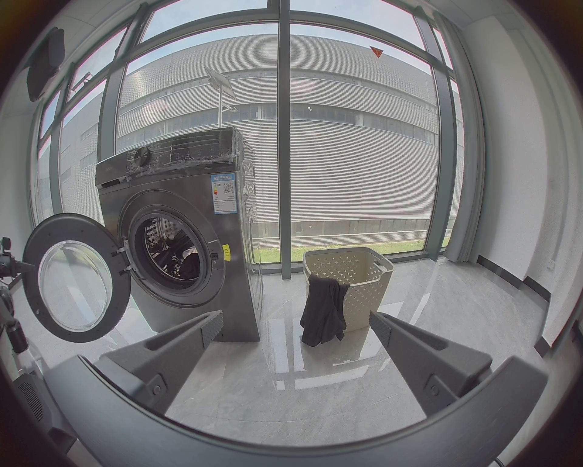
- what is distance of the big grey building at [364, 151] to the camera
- 99.3 cm
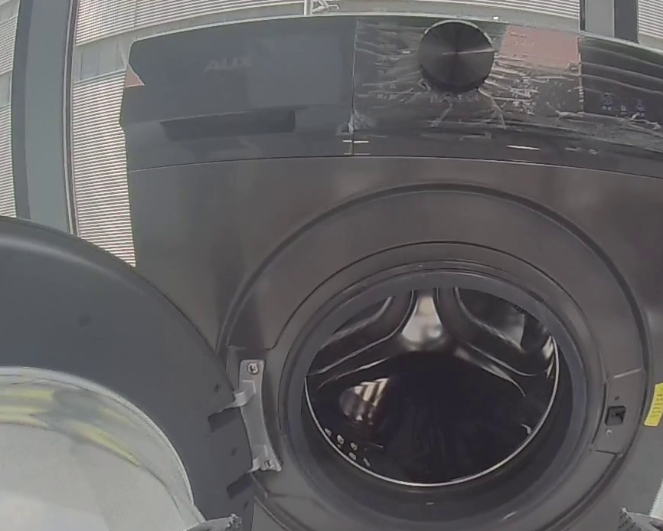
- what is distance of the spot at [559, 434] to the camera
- 36.3 cm
